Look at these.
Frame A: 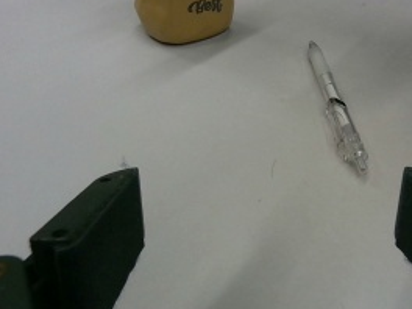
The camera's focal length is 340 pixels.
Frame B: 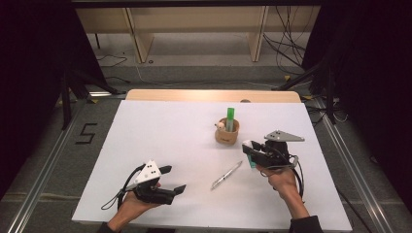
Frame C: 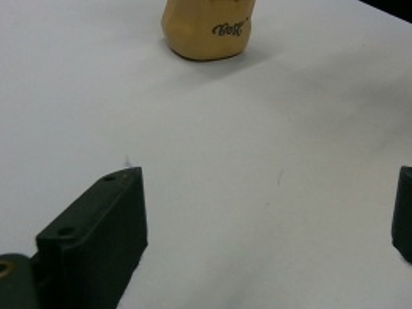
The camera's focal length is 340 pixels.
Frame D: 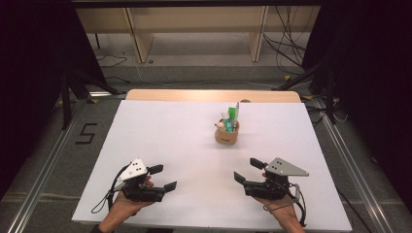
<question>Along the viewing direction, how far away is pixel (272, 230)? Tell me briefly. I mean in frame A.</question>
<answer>Approximately 17.2 cm.</answer>
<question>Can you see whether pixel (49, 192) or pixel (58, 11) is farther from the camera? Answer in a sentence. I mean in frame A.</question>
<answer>Pixel (58, 11) is farther.</answer>
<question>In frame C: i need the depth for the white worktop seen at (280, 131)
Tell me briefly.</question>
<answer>Roughly 26.0 cm.</answer>
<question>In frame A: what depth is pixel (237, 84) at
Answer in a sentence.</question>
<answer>That's 25.9 cm.</answer>
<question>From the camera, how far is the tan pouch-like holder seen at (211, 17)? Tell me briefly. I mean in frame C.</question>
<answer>Roughly 29.4 cm.</answer>
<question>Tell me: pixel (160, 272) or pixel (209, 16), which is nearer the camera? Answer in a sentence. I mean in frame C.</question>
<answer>Pixel (160, 272) is nearer the lens.</answer>
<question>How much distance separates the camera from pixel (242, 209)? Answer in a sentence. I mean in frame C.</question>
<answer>The depth is 20.2 cm.</answer>
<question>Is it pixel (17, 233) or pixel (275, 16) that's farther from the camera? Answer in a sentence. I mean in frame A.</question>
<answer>Pixel (275, 16) is further away.</answer>
